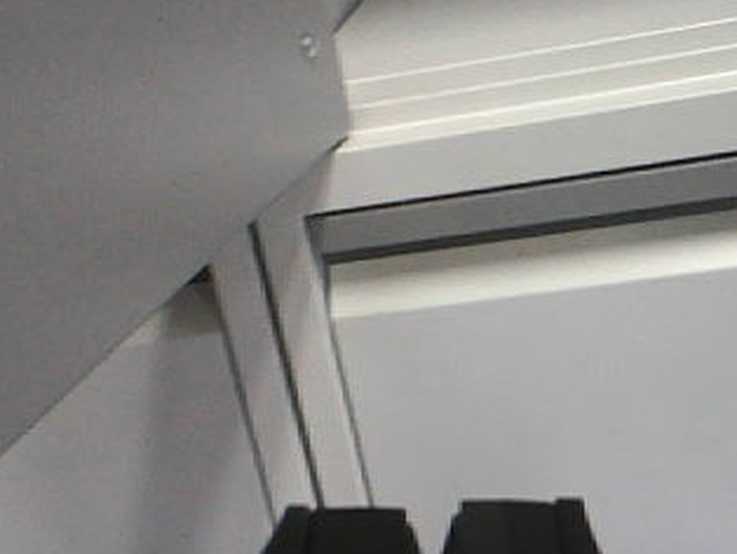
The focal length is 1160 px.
Find the distance between the surface at [670, 271] and the camera.
It's roughly 18.1 inches from the lens.

Depth ordering question: the surface at [571, 527] in front of the surface at [430, 381] relative to the camera?
Yes

depth of the surface at [271, 76]
Close to 15.8 inches.

